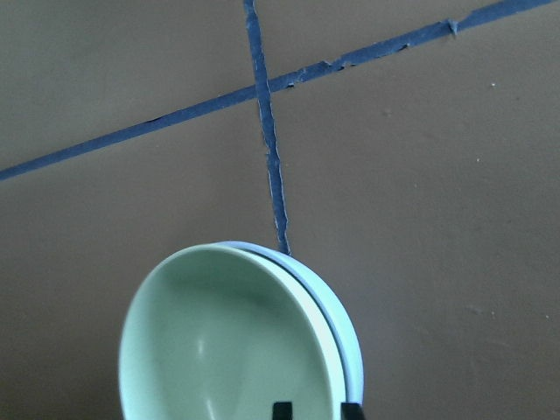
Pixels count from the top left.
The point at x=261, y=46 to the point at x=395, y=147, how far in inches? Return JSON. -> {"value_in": 4.9}
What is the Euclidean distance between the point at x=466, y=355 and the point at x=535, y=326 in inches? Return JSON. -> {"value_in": 1.5}
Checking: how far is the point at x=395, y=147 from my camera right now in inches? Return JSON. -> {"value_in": 9.9}
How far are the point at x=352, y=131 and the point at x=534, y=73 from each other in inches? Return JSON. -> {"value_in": 4.2}
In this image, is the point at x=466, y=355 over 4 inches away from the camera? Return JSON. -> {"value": true}
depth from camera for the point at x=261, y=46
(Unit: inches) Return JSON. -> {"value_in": 11.5}
